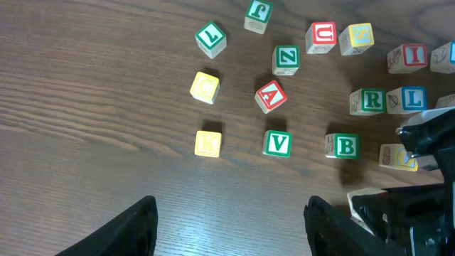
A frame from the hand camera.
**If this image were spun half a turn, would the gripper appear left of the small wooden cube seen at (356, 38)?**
No.

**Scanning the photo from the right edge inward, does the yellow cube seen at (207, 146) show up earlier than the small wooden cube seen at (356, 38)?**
No.

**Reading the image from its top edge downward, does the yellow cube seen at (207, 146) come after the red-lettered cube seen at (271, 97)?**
Yes.

